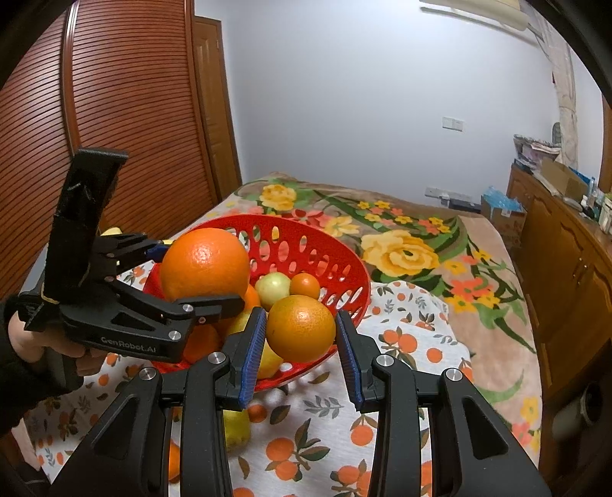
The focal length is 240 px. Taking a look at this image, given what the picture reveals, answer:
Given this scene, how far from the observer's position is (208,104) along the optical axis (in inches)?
65.27

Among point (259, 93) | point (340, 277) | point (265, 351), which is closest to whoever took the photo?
point (265, 351)

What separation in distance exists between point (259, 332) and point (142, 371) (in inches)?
2.15

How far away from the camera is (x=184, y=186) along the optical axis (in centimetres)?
109.8

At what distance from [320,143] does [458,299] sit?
5.712 ft

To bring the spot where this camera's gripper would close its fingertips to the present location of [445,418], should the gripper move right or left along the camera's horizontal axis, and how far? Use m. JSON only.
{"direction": "right", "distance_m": 0.045}

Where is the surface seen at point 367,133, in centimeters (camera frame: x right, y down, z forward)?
(55.0, -98.0, 169.5)

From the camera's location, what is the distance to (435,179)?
1.667 meters

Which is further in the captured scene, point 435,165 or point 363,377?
point 435,165

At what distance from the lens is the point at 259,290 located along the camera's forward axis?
278mm

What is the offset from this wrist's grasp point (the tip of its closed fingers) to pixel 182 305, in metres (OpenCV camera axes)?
(-0.074, -0.004, 0.002)

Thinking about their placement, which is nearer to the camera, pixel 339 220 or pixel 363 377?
pixel 363 377

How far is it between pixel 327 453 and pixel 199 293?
178 mm

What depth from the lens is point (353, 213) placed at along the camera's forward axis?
1099mm

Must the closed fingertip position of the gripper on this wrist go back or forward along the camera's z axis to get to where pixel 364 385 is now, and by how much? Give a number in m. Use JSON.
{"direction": "back", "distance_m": 0.060}

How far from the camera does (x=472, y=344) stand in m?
0.458

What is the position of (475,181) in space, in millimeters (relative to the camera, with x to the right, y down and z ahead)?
(1468, -600, 1500)

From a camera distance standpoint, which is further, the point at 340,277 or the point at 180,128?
the point at 180,128

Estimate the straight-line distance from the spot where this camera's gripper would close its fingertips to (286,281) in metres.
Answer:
0.153

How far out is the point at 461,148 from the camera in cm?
141.0

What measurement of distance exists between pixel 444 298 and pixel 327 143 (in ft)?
5.530

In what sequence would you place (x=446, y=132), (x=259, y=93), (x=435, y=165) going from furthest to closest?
1. (x=259, y=93)
2. (x=435, y=165)
3. (x=446, y=132)

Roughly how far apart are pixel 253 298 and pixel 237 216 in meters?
0.130

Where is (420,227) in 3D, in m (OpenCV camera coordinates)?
(0.538, -0.116, 0.955)

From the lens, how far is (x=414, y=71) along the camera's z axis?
1.214 meters

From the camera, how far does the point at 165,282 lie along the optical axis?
0.159 meters

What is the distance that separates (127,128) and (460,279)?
1.420 meters
